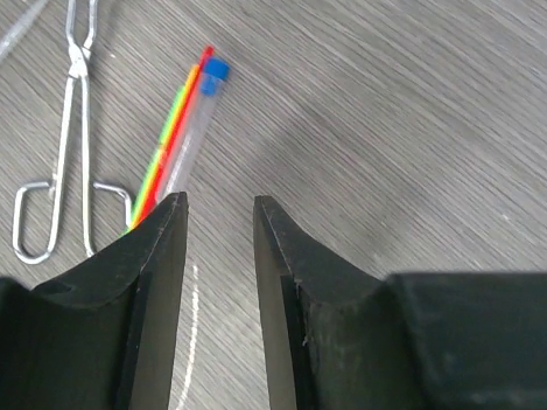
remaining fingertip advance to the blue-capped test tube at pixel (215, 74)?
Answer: 10.5 cm
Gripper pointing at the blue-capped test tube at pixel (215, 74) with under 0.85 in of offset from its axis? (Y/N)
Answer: N
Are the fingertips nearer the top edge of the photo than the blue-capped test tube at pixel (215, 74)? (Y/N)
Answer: N
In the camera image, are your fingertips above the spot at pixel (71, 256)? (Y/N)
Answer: Y
